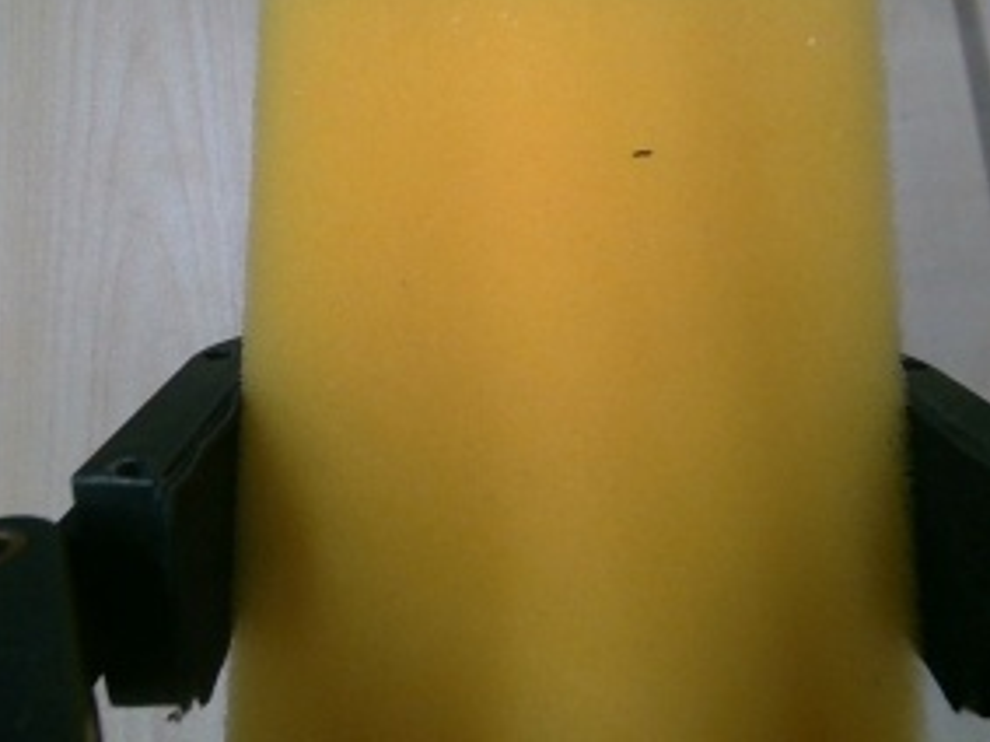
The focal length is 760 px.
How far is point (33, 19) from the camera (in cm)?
18.1
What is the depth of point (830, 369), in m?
0.07
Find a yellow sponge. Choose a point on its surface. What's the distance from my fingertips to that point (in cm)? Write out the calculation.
Where the fingertips would meet: pixel (534, 380), depth ≈ 11.2 cm
Yellow sponge: pixel (571, 498), depth ≈ 6.7 cm
Ahead = object depth - fingertip depth = 6.7 - 11.2 = -4.5 cm
Right of the fingertips ≈ 0.0 cm
Down from the fingertips ≈ 0.7 cm
Straight-line distance = √(ahead² + right² + down²) = √((-4.5)² + 0.0² + 0.7²) = 4.6 cm
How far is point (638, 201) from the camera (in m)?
0.07
